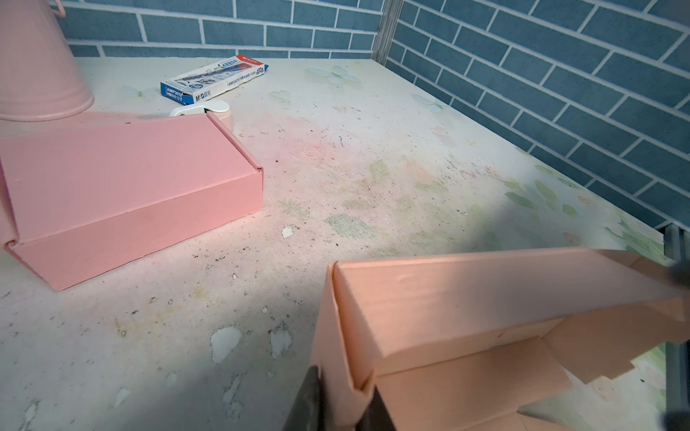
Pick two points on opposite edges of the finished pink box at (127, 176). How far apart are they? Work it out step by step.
Physical span ≈ 11.2 cm
Edges: (120, 124), (138, 258)
Span in the image = √((138 − 120)² + (258 − 124)²) = 135 px
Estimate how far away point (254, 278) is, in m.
0.19
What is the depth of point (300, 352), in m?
0.17
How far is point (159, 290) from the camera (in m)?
0.17
